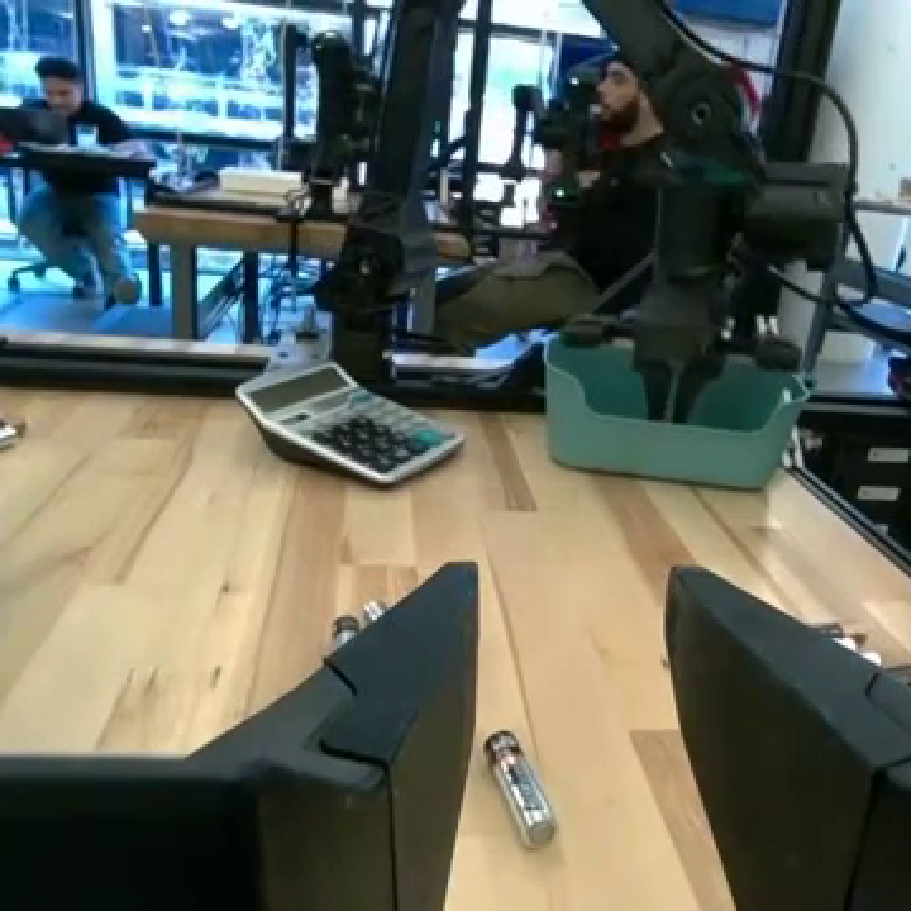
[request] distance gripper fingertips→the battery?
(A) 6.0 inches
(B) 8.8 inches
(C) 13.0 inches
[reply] (B) 8.8 inches
